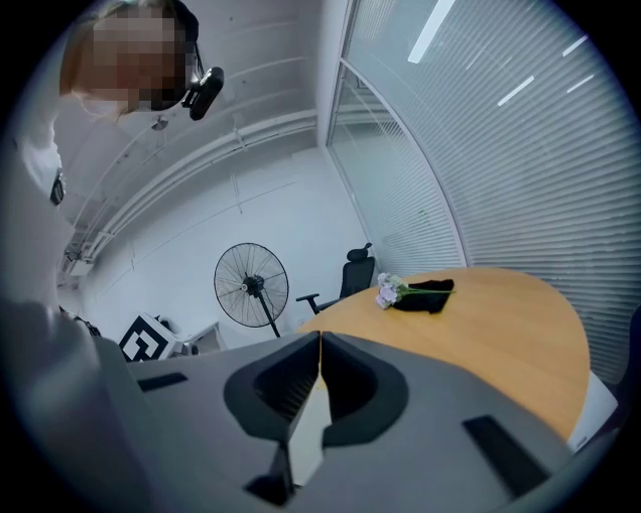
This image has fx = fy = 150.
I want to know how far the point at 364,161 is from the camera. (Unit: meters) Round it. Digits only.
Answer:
1.2
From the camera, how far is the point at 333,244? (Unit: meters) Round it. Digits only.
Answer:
1.9
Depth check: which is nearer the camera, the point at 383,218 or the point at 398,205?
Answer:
point at 398,205
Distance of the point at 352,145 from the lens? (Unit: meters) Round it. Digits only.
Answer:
1.3
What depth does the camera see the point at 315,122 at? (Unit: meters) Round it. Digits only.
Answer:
1.7
